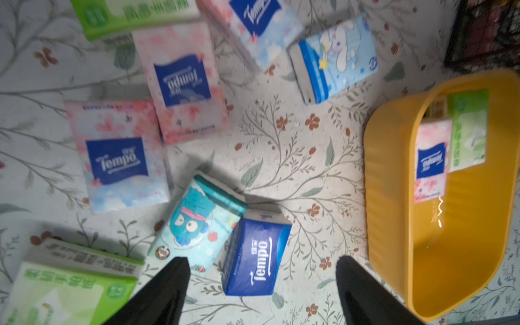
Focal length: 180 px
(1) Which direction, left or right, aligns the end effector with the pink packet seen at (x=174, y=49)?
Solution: left
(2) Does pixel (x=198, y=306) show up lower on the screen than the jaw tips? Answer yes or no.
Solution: yes
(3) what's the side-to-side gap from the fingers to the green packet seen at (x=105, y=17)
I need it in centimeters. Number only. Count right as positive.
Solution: -9.5
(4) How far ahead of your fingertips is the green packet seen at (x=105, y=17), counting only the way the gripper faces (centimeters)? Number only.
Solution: 7.6
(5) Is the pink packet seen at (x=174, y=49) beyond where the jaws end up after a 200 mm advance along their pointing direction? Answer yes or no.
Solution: no
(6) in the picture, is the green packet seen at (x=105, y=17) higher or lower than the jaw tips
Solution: higher
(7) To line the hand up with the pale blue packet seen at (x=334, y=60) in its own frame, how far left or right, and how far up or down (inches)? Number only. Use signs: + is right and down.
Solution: (2.6, -3.6)
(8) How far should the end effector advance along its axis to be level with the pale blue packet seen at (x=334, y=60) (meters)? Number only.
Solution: 0.120
